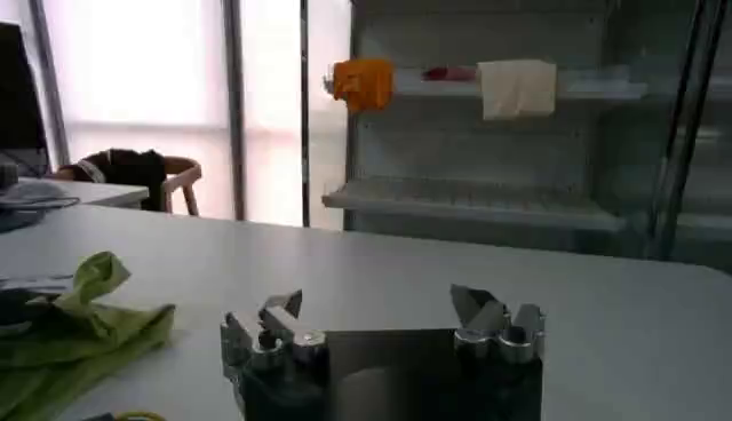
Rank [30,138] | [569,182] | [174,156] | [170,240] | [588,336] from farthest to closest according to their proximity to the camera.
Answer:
[174,156], [569,182], [30,138], [170,240], [588,336]

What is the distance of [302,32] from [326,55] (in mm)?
213

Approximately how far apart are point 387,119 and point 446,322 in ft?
4.027

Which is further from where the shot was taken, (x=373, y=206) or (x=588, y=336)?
(x=373, y=206)

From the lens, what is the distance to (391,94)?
1141mm

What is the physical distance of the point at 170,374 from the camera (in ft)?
0.981

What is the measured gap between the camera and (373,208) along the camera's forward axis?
121.0 cm

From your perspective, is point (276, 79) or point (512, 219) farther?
point (276, 79)

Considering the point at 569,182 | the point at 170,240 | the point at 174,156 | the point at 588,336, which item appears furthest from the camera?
the point at 174,156

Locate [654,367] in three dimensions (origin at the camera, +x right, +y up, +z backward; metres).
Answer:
(0.246, -0.129, -0.324)

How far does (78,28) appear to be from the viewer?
2087 mm

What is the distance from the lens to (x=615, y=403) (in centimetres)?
28.1

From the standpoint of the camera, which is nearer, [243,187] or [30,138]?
[30,138]

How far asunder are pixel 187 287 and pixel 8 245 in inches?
14.02

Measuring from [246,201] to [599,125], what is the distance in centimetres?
166.2

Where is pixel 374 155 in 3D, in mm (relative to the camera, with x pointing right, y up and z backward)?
(17, 257, -1559)

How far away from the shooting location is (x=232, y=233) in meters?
0.649

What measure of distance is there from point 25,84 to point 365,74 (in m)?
0.933

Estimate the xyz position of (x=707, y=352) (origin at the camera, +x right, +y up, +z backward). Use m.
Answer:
(0.311, -0.125, -0.347)

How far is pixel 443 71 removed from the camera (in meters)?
1.219

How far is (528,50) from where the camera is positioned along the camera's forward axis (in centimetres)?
136.2

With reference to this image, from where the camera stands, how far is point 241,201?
203.8cm

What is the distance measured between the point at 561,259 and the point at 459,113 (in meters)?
0.979
